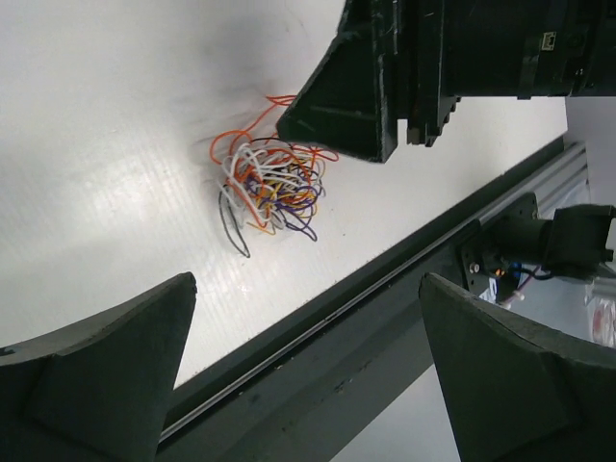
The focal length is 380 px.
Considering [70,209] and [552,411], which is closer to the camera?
[552,411]

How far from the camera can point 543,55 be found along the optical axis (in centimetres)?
15.7

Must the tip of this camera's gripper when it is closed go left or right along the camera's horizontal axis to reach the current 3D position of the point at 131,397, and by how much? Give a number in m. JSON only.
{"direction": "left", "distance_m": 0.045}

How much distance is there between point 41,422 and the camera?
0.214ft

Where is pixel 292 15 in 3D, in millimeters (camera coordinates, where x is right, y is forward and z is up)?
(-16, 320, 189)

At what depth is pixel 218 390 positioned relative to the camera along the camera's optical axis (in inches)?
12.32

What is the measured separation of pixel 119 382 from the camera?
9.1 cm

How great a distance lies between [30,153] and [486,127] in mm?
495

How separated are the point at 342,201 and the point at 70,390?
1.024 feet

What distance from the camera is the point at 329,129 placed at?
0.216 m

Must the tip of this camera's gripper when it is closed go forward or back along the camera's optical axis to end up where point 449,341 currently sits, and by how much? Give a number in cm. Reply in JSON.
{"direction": "back", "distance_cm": 3.2}

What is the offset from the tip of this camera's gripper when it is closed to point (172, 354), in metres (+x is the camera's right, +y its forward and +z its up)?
(-0.044, -0.025, -0.022)

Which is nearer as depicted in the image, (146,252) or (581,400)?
(581,400)

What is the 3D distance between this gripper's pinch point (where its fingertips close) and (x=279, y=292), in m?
0.192

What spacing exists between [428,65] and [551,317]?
25.27 inches

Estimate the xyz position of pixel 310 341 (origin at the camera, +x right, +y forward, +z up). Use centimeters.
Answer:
(-0.1, 36.1, -9.9)

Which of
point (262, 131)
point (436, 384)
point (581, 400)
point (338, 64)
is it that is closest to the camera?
point (581, 400)

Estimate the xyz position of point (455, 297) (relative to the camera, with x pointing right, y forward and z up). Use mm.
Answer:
(44, 113, -18)

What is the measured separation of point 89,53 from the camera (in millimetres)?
240

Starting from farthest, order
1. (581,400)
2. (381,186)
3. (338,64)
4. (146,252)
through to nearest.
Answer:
1. (381,186)
2. (146,252)
3. (338,64)
4. (581,400)

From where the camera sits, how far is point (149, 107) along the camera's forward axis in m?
0.262

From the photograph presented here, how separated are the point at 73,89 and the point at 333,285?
0.261m

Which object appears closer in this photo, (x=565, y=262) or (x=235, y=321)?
(x=235, y=321)

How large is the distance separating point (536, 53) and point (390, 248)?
0.273m

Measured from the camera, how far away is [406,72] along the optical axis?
0.595 feet

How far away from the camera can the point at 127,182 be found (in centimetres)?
25.9

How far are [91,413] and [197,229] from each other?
8.57 inches
